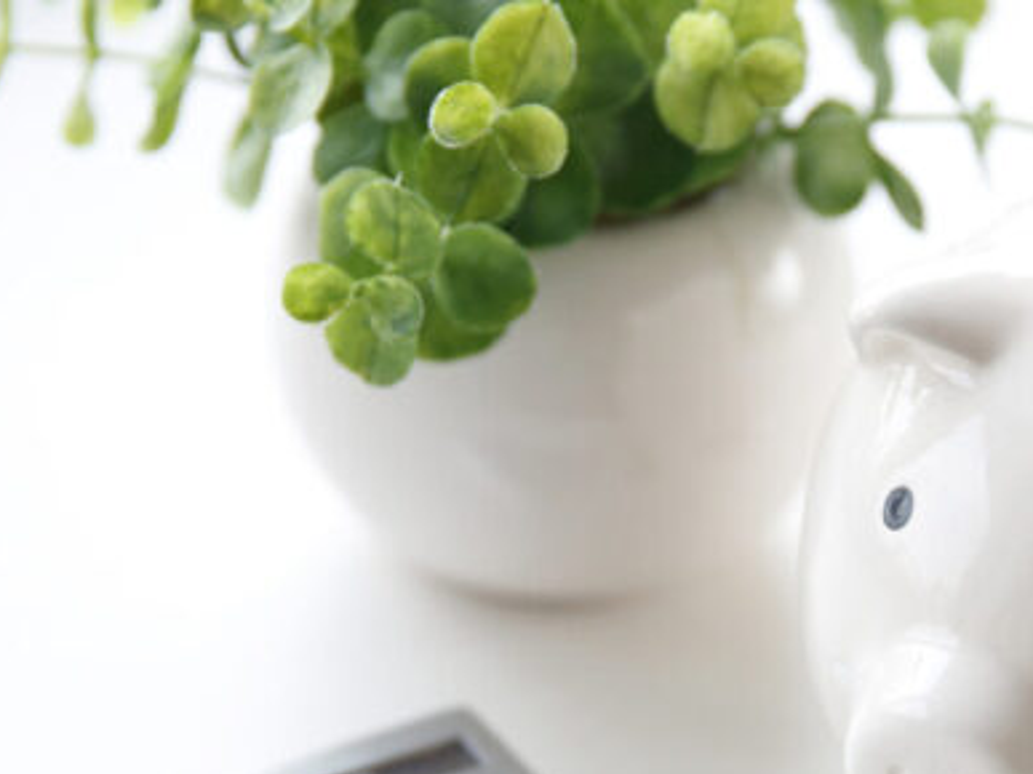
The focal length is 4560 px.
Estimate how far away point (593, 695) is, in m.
0.737
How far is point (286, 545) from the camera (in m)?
0.772
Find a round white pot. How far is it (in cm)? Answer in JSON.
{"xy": [601, 404], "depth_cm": 70.9}
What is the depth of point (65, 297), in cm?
83.4
